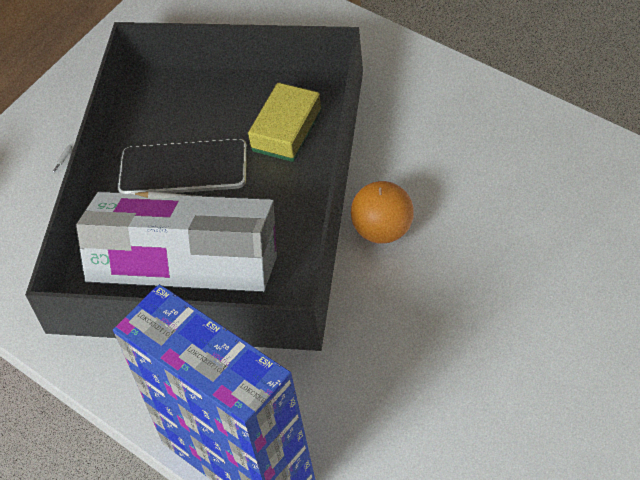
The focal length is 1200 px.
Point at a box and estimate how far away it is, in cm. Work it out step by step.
Position in the image: (178, 241)
Edges: (78, 237), (275, 245)
Apparent span = sqrt((275 - 78)^2 + (245 - 237)^2) = 197 px
True span ≈ 20.7 cm
Depth = focal length * true span / apparent span = 1200 * 20.7 / 197 = 126.1 cm
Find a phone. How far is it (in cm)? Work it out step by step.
Position in the image: (184, 167)
Edges: (120, 172), (245, 163)
Apparent span = sqrt((245 - 120)^2 + (172 - 163)^2) = 125 px
True span ≈ 14.8 cm
Depth = focal length * true span / apparent span = 1200 * 14.8 / 125 = 142.1 cm
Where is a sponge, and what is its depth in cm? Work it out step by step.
Position in the image: (285, 122)
Edges: (267, 154), (303, 89)
Apparent span = sqrt((303 - 267)^2 + (154 - 89)^2) = 74 px
True span ≈ 9.0 cm
Depth = focal length * true span / apparent span = 1200 * 9.0 / 74 = 145.9 cm
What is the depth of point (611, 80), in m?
2.315
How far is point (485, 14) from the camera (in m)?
2.455
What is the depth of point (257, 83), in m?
1.476
